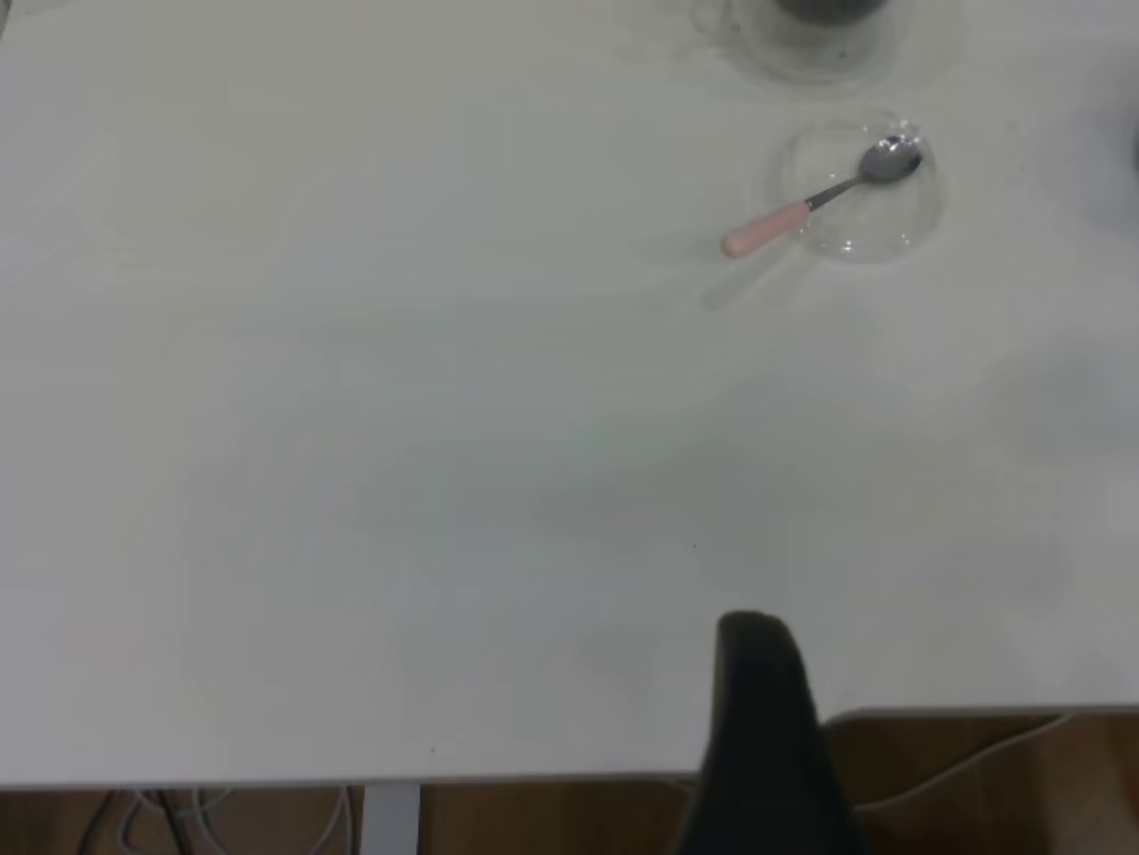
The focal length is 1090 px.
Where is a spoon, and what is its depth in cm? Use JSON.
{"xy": [892, 159], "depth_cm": 58.3}
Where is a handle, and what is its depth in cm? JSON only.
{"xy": [753, 236], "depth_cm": 56.5}
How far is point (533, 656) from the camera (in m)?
0.476
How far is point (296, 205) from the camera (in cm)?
58.0
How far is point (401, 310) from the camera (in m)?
0.552
